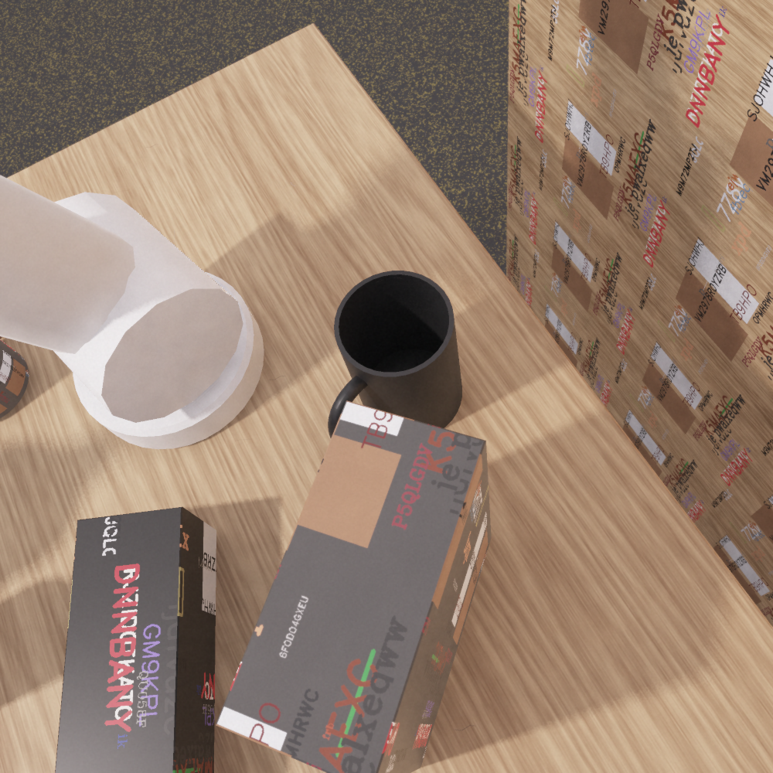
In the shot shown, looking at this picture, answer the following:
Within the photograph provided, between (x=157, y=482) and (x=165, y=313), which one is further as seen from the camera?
(x=157, y=482)

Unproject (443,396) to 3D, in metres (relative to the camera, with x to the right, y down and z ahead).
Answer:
(0.038, 0.006, 0.500)

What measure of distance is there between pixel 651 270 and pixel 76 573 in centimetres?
68.7

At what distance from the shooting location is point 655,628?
0.47 metres

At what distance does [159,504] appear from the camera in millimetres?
552

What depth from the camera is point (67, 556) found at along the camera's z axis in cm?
54.5

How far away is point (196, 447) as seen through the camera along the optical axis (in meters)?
0.57

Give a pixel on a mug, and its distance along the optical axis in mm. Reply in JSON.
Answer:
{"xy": [399, 340], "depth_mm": 557}

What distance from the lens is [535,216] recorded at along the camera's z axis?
110.4 cm

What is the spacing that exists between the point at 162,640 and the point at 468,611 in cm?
18.9

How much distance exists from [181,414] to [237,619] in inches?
5.82

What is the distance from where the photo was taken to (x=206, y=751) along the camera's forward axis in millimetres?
464

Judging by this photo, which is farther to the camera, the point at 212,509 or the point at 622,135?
the point at 622,135

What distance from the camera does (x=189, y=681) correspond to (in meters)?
0.45

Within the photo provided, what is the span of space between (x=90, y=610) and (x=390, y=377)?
232mm

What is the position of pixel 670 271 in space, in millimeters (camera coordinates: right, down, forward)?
(313, -127, 832)

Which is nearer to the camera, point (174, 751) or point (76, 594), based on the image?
point (174, 751)

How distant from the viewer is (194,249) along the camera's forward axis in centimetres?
64.3
